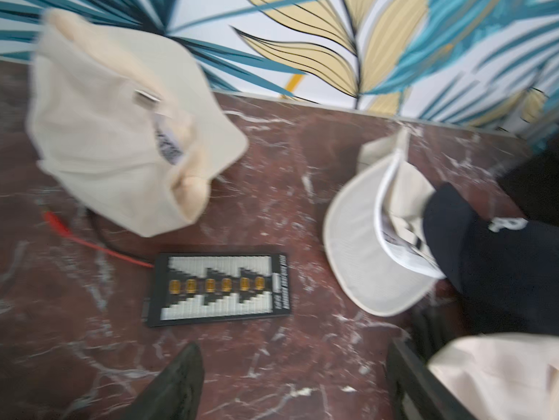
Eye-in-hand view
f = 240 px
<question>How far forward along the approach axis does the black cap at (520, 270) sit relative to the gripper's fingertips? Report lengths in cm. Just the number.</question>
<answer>17.6</answer>
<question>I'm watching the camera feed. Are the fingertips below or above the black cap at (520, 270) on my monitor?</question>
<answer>below</answer>
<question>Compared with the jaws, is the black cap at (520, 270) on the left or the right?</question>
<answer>right</answer>
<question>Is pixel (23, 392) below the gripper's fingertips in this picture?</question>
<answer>yes</answer>
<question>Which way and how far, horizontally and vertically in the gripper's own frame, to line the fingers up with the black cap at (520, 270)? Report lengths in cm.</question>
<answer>28.1 right, 10.9 down</answer>
